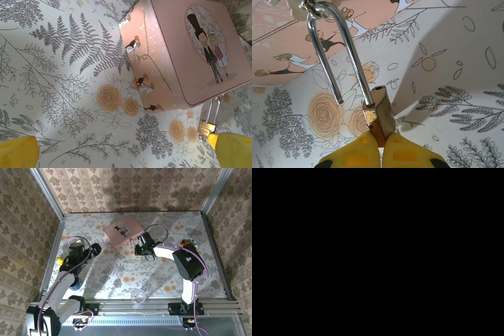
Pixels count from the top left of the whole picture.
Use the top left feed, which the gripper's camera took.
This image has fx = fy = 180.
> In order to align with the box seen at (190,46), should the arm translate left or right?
right
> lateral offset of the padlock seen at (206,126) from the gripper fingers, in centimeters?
15.8 centimeters to the right
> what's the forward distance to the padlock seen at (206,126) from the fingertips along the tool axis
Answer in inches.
7.8 inches
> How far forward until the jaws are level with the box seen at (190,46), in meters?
0.194 meters
